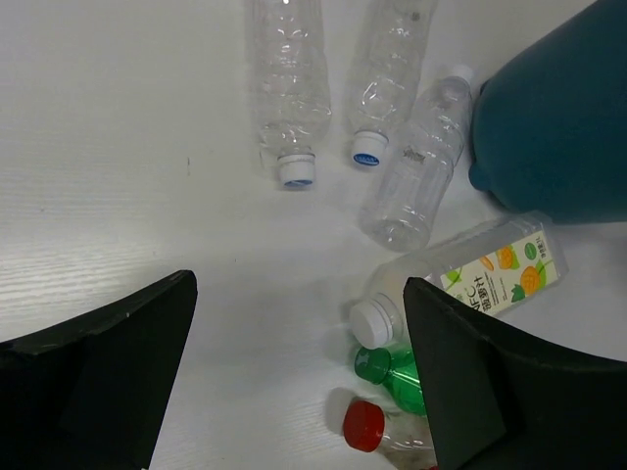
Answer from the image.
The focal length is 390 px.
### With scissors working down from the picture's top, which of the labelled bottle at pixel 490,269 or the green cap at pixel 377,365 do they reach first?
the labelled bottle

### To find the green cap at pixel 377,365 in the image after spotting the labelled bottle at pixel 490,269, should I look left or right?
left

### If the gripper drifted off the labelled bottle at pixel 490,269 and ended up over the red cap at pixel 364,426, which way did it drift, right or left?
left

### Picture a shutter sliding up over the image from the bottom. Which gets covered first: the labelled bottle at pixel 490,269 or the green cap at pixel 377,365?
the green cap

